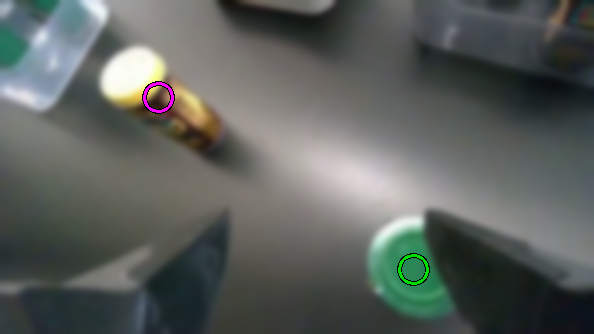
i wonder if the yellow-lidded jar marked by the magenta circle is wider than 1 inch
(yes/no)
Yes
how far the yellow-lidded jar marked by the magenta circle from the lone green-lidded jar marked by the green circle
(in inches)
Approximately 9 inches
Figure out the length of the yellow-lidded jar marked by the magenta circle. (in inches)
Approximately 5 inches
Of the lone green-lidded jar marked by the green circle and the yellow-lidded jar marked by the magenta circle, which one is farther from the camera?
The yellow-lidded jar
